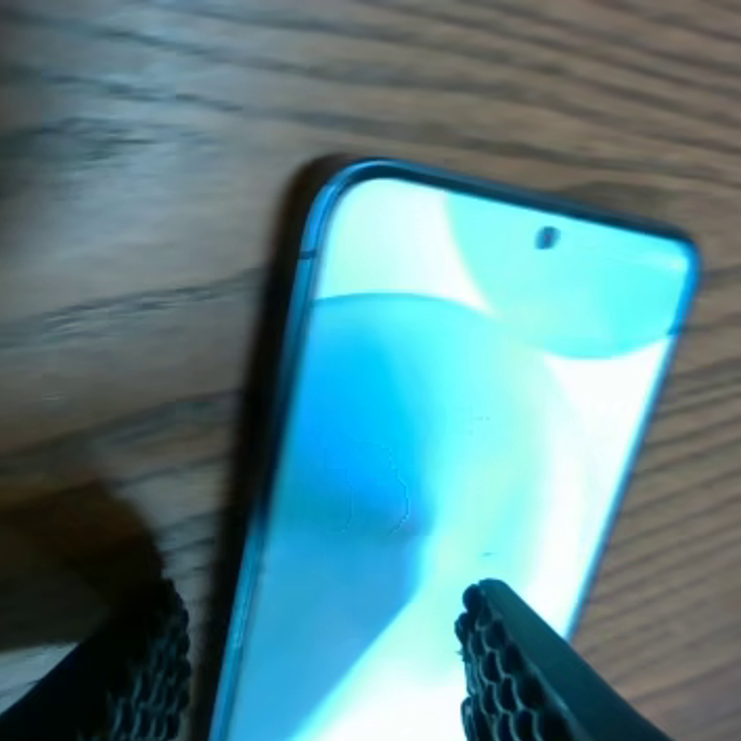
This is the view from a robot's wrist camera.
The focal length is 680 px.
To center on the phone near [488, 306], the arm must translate right.
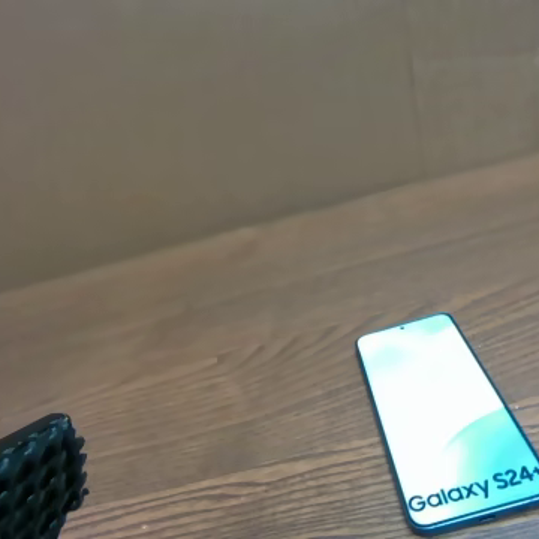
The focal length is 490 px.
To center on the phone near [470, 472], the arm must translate right.
